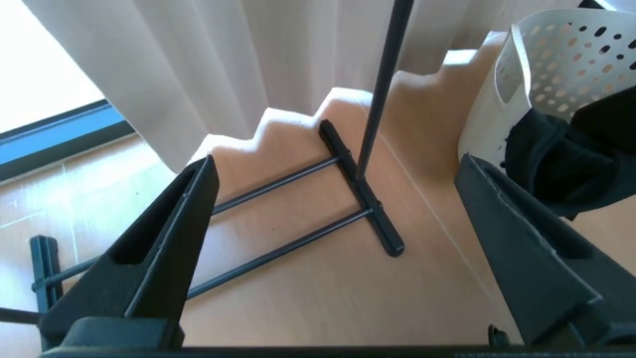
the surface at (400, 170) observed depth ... 885 millimetres.
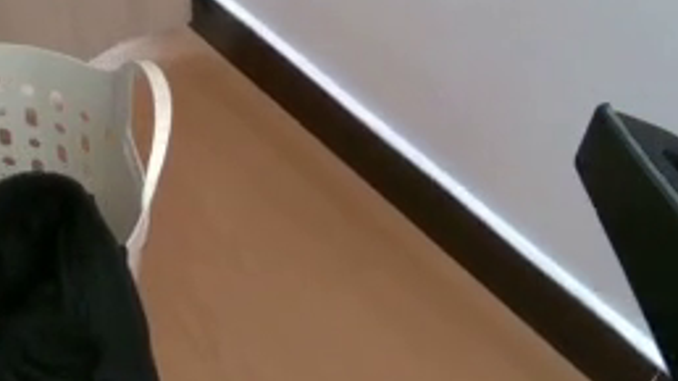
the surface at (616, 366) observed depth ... 933 millimetres.
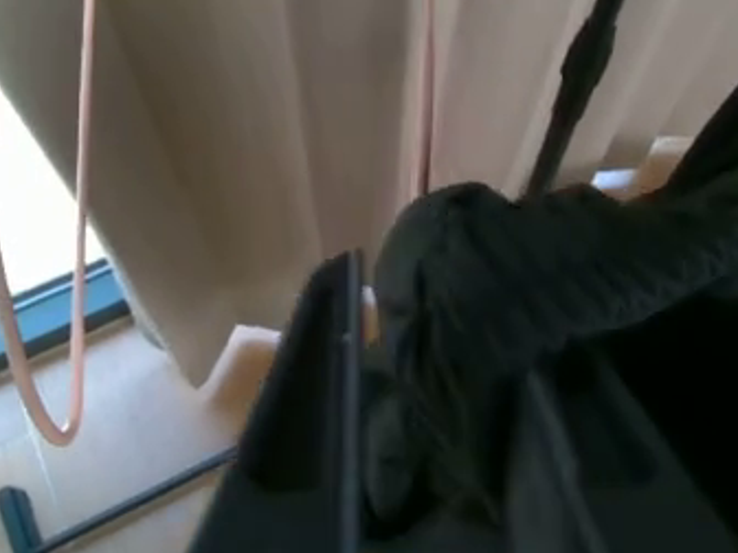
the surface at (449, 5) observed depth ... 892 millimetres.
